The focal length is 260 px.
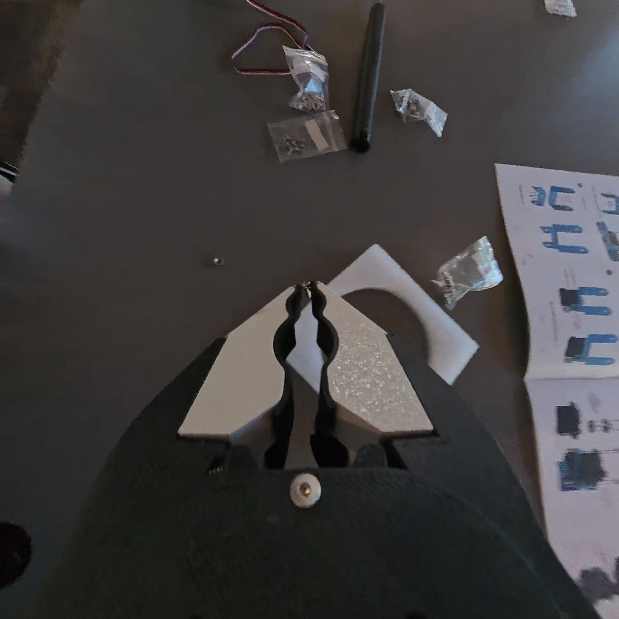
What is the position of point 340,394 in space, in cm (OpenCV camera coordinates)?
(0.9, 2.4, 7.4)

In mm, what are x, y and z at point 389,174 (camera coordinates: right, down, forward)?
(73, -123, 237)

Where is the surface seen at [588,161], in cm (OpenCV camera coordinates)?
(29.3, -15.6, 27.3)

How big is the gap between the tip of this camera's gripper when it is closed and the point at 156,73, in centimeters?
23.8

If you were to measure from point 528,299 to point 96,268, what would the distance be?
0.34 metres

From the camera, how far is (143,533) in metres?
0.04

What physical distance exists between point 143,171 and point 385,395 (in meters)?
0.24

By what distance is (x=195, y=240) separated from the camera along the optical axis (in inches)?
7.98

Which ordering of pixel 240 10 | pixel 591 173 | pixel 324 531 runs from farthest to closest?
pixel 591 173, pixel 240 10, pixel 324 531

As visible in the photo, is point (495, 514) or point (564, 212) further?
point (564, 212)

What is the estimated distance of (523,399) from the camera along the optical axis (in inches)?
8.60

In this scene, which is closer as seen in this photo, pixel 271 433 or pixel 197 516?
pixel 197 516

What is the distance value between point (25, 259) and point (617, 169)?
54.8 centimetres

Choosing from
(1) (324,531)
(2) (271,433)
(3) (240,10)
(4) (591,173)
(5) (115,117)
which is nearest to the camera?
(1) (324,531)

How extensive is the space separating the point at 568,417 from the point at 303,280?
25.0 cm

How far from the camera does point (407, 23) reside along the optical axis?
0.885 ft

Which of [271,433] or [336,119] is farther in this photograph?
[336,119]

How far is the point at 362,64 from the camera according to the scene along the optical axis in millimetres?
243

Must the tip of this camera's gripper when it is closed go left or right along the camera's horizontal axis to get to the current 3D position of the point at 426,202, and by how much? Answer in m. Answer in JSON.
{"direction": "right", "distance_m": 0.109}

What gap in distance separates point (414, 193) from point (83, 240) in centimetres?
27.2

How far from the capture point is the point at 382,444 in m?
0.06

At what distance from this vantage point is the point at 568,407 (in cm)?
21.9

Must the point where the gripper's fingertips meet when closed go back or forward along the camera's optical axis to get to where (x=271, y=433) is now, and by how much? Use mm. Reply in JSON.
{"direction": "back", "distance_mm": 81}

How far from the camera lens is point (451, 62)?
26.9 centimetres

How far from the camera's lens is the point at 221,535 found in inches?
1.75

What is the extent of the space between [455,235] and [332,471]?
245 mm

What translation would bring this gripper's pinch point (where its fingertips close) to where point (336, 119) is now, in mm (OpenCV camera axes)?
(26, -157, 79)
